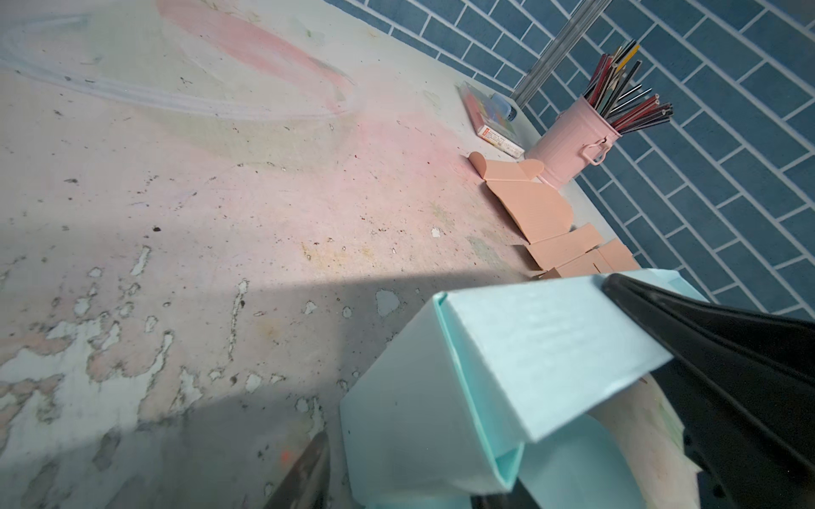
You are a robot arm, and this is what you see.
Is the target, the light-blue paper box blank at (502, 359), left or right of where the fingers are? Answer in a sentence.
For alignment with the light-blue paper box blank at (502, 359), the direction of travel is right.
